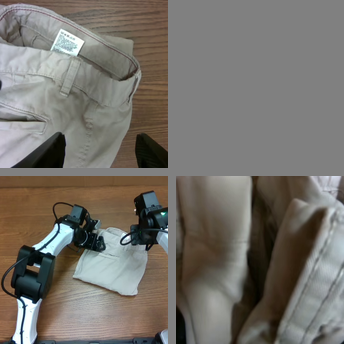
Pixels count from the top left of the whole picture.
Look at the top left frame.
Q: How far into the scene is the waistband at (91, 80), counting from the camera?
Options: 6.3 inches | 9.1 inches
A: 9.1 inches
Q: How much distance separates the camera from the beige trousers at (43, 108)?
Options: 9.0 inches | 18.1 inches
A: 9.0 inches
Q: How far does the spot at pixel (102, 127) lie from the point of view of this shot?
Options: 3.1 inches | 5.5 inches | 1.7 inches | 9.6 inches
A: 9.6 inches
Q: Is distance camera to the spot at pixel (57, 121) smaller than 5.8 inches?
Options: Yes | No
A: No
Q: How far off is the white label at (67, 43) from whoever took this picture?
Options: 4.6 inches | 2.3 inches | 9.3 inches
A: 9.3 inches
